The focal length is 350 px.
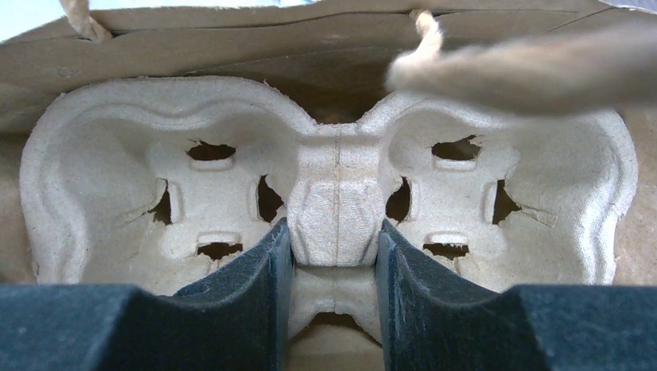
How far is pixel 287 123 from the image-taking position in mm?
121

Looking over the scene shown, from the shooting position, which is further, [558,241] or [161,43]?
[558,241]

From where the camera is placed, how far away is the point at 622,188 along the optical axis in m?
0.119

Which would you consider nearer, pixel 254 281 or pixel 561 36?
pixel 254 281

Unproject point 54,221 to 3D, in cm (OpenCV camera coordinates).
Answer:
(-9.7, 1.3, 12.3)

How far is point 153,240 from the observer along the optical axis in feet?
0.518

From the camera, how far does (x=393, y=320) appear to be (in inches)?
3.44

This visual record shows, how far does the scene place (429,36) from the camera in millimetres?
101

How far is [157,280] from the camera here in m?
0.153

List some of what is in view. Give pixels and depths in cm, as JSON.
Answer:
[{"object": "pale pulp two-cup carrier", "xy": [114, 152], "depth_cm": 13.6}, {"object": "twine handle", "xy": [536, 69], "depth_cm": 11.1}]

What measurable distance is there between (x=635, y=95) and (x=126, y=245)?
0.200m

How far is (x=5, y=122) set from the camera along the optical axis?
0.397 ft

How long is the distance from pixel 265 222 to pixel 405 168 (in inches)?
2.71

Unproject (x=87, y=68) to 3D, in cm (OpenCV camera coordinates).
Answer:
(-7.8, -3.8, 11.3)

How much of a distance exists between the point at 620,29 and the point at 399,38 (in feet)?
0.216

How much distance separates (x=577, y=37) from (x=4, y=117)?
18.9 cm

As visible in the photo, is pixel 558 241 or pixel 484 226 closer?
pixel 558 241

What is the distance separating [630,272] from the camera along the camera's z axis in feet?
0.419
